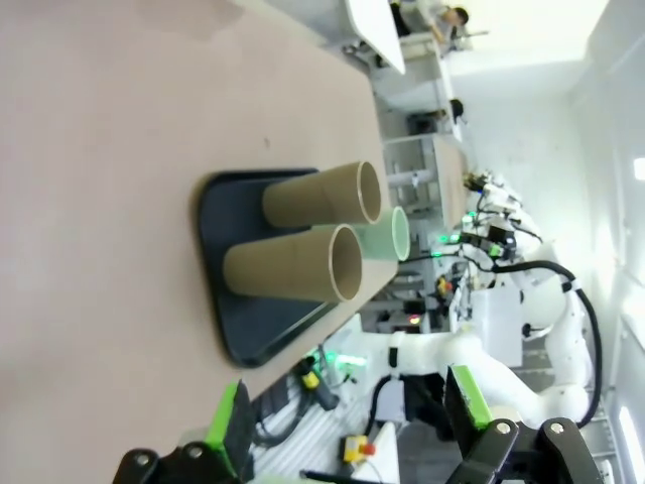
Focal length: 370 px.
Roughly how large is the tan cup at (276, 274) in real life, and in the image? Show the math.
Real size ≈ 16.7 cm
Opposite edges: (227, 284), (361, 259)
Size in pixels = √((361 - 227)² + (284 - 259)²) = 136 px
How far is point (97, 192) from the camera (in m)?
0.302
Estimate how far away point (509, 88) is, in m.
3.647
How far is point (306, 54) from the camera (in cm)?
68.7
